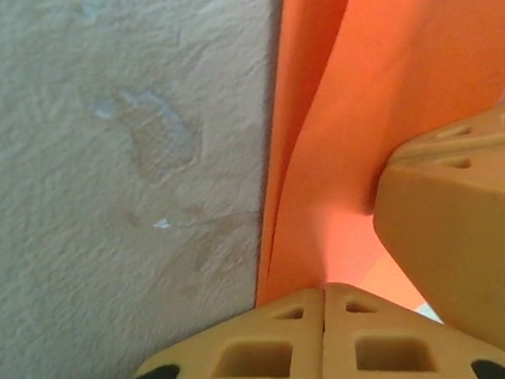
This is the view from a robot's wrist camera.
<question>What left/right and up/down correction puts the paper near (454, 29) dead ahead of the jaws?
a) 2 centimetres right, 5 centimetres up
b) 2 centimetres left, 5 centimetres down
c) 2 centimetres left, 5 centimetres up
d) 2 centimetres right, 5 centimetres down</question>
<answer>a</answer>
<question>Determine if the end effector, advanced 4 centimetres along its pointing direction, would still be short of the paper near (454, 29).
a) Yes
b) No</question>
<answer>b</answer>
